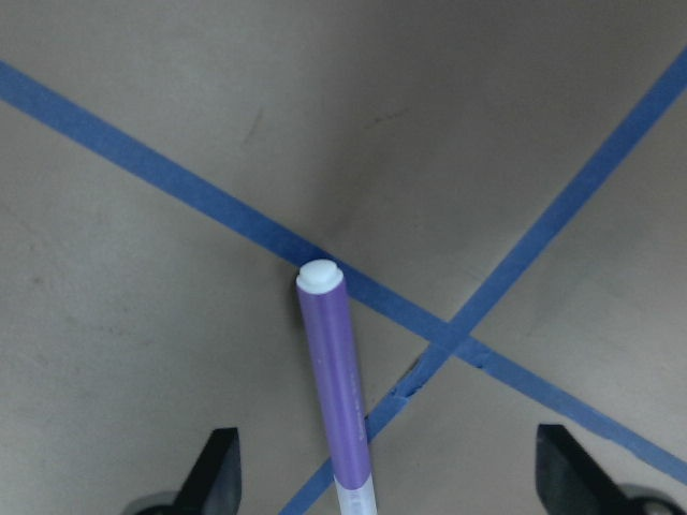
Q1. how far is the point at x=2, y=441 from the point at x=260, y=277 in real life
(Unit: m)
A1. ~0.122 meters

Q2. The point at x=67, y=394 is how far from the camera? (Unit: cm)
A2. Approximately 18.3 centimeters.

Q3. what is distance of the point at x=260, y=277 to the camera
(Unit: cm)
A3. Its depth is about 17.0 centimeters.

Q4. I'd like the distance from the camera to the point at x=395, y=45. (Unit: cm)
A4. Roughly 14.2 centimeters from the viewpoint.

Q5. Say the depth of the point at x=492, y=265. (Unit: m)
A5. It's about 0.177 meters away.

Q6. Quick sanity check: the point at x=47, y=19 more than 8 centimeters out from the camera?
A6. yes

